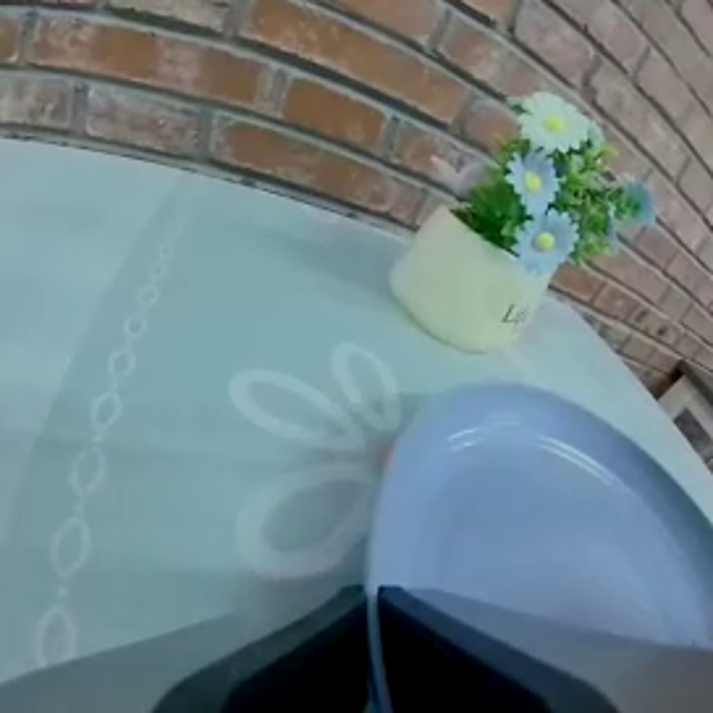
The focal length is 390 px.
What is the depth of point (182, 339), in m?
0.174
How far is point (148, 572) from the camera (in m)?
0.101
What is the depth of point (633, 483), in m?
0.207
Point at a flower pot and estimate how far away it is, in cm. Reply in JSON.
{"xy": [462, 289], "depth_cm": 25.8}
